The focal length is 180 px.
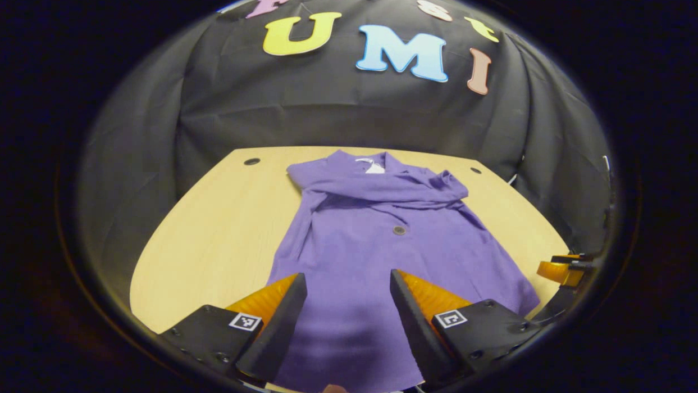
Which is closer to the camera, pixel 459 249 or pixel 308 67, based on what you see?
pixel 459 249

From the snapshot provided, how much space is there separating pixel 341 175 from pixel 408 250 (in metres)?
0.220

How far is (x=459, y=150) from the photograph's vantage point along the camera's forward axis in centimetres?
73.6

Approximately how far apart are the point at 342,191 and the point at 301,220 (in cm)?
10.2

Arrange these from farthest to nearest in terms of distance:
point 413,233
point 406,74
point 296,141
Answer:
point 296,141 → point 406,74 → point 413,233

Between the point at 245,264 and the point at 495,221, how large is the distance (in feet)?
1.794

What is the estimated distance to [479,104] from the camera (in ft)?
1.880

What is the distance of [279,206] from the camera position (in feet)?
1.188

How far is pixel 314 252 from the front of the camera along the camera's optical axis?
258mm

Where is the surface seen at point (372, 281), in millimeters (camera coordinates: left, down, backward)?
(-33, 134, -223)

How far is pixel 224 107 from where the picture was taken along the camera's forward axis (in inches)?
22.75

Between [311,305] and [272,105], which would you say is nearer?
[311,305]

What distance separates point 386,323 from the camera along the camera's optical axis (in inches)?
6.56

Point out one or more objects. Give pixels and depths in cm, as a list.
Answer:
- collar (370, 164): 56.9 cm
- button (398, 230): 31.2 cm
- purple garment (375, 245): 28.0 cm

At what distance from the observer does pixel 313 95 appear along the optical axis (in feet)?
1.915

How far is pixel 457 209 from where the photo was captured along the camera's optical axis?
0.364m

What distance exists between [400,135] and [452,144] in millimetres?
280

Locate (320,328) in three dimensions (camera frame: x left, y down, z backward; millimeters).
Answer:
(33, 179, -157)
